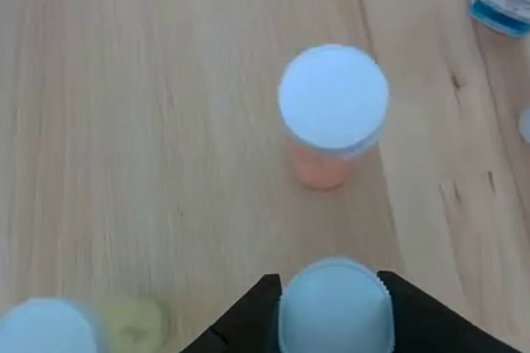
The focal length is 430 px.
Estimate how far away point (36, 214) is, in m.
0.160
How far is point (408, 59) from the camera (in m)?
0.319
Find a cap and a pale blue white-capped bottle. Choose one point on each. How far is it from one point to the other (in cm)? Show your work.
Cap: pixel (335, 85), depth ≈ 10.0 cm
Pale blue white-capped bottle: pixel (512, 4), depth ≈ 28.8 cm
Offset across the image ≈ 18.5 cm
Depth offset = 28.8 - 10.0 = 18.8 cm
Straight-line distance = √(offset across the image² + depth offset²) = √(18.5² + 18.8²) = 26.4 cm
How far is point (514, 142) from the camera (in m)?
0.308
